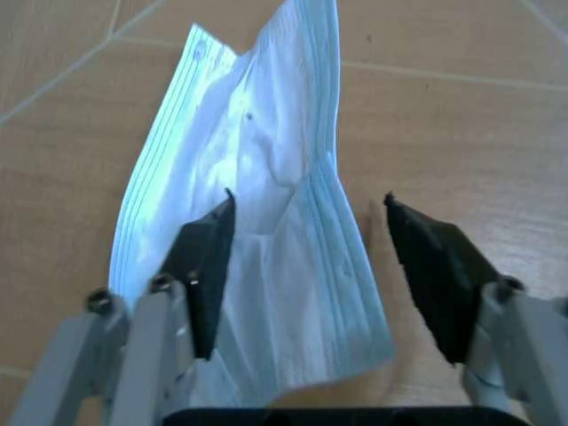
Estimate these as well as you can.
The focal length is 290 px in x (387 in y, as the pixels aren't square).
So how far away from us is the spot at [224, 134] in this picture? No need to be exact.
roughly 164 mm
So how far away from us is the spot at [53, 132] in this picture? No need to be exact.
roughly 191 mm
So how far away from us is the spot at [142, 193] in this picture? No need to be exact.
roughly 151 mm
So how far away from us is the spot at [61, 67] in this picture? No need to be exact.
roughly 203 mm
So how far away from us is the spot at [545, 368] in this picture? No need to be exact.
roughly 66 mm
